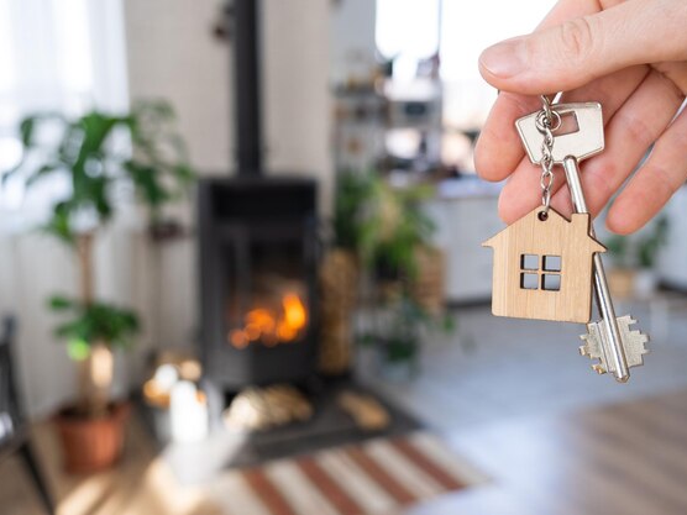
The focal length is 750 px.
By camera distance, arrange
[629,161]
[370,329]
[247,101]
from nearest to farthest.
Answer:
[629,161] → [247,101] → [370,329]

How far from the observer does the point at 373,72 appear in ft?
16.6

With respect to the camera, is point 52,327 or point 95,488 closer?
point 95,488

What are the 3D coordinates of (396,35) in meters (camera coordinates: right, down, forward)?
(0.38, -1.60, 5.42)

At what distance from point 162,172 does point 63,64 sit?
0.74 meters

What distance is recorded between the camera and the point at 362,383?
3.74 metres

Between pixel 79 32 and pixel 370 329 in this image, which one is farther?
pixel 370 329

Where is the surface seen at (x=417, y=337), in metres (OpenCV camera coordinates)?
(0.38, 0.41, 3.86)

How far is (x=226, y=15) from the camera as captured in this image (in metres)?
3.64

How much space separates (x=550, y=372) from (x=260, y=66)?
2.14 metres

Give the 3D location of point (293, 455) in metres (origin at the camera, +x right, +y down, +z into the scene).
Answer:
(-0.20, 0.78, 2.98)

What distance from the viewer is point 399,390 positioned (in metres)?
3.68

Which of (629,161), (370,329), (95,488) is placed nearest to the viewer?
(629,161)

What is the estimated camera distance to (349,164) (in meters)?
5.14

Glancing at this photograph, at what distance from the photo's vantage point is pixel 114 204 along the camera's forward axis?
10.5 ft

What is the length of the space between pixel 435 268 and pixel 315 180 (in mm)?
2056

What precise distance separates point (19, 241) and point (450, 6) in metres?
3.66

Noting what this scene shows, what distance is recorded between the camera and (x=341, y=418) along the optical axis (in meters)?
3.25

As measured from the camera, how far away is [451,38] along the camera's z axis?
5617 mm

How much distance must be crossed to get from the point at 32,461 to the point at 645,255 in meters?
4.23

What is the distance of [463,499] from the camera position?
262 centimetres

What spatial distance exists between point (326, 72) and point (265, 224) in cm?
103

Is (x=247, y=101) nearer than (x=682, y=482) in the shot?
No
